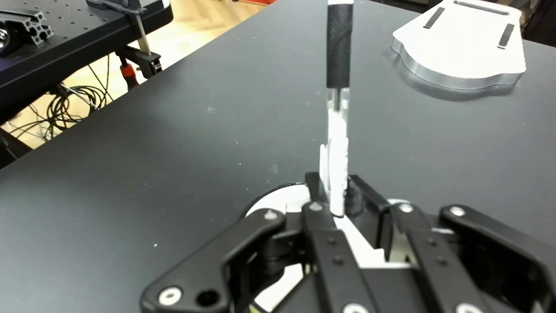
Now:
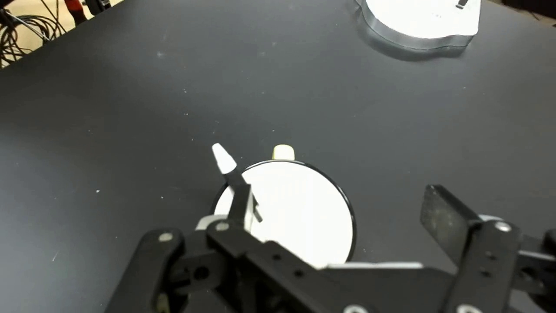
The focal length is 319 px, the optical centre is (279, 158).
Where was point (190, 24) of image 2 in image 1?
[237, 80]
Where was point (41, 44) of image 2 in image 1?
[88, 110]
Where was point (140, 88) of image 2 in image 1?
[193, 141]
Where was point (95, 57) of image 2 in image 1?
[150, 114]
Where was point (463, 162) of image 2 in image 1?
[541, 202]
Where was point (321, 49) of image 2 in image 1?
[365, 95]
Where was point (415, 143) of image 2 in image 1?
[483, 184]
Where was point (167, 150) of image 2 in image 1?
[222, 201]
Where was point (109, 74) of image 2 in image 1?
[163, 130]
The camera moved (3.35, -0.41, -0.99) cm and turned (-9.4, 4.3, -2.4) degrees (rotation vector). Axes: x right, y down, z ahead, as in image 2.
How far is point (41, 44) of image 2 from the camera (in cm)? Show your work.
Same point in image 1: (88, 110)
Lens distortion: small
Without the rotation = (88, 110) rotated by (9.4, -4.3, 2.4) degrees = (48, 41)
Disparity in x = 48 - 41 = 7 px, too small to triangulate
Depth by eye: about 119.0 cm
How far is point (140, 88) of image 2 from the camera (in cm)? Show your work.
Same point in image 1: (193, 141)
Lens distortion: small
Without the rotation = (193, 141) rotated by (9.4, -4.3, 2.4) degrees = (166, 82)
Disparity in x = 166 - 140 = 26 px
Pixels from centre = 166 - 279 = -113 px
Depth = (focal length * move right - pixels from centre * move ahead) / disparity = (319 * 3.35 - (-113) * (-0.99)) / 26 = (1068.65 - 111.87) / 26 = 956.78 / 26 = 36.8 cm
